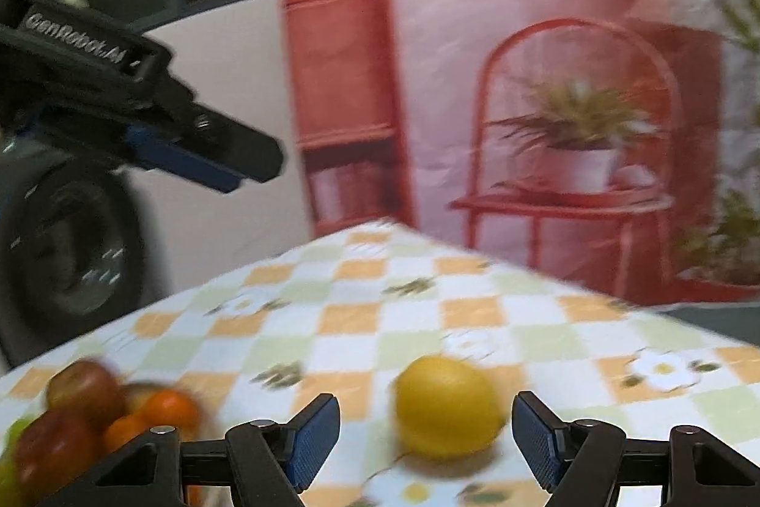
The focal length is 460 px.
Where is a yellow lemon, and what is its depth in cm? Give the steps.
Position in the image: (449, 405)
Opposite edges: (392, 413), (502, 402)
Apparent size = √((502 − 392)² + (413 − 402)²) = 111 px
Actual size ≈ 5.9 cm
Distance = focal length × actual size ÷ apparent size = 460 × 5.9 ÷ 111 = 24.5 cm
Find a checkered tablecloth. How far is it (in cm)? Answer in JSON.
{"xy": [570, 344], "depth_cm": 34.5}
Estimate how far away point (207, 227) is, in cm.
119.1
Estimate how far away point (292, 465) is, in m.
0.092
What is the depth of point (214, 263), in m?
1.243
